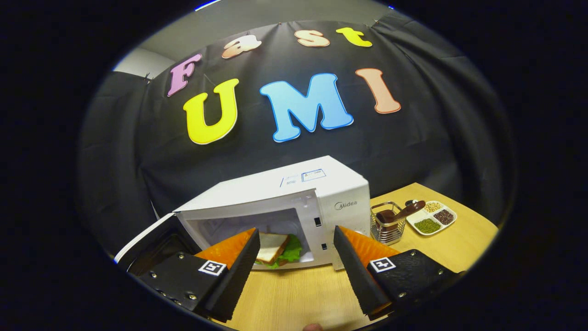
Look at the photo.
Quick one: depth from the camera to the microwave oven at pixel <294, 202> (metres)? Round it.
0.22 metres.
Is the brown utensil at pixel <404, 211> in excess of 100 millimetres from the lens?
yes
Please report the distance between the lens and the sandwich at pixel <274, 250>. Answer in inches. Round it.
11 inches.
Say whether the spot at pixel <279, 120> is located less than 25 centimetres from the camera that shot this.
no
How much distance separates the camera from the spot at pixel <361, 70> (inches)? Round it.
Somewhere near 21 inches.
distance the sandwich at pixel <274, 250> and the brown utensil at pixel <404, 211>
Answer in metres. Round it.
Estimated: 0.29 metres.
